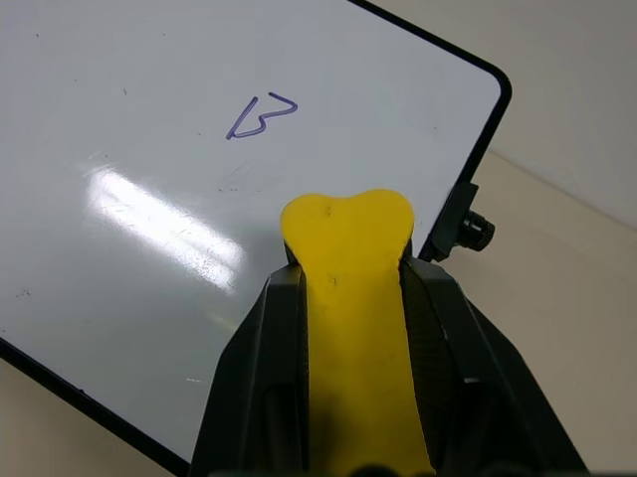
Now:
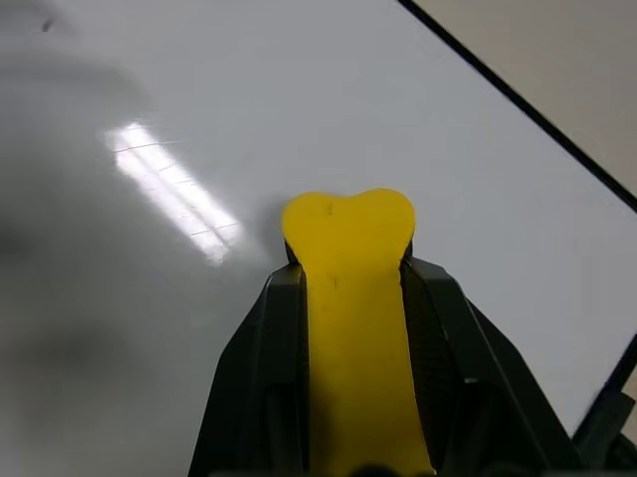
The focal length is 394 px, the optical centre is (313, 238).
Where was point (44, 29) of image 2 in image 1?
out of view
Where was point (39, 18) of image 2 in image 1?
out of view
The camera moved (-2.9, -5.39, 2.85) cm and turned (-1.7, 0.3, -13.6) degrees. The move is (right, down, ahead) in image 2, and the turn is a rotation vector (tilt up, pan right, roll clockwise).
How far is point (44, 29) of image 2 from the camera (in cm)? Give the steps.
Match in image 1: out of view, so can't triangulate
Depth ≈ 13.0 cm
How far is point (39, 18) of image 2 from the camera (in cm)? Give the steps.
Match in image 1: out of view, so can't triangulate
Depth ≈ 13.1 cm
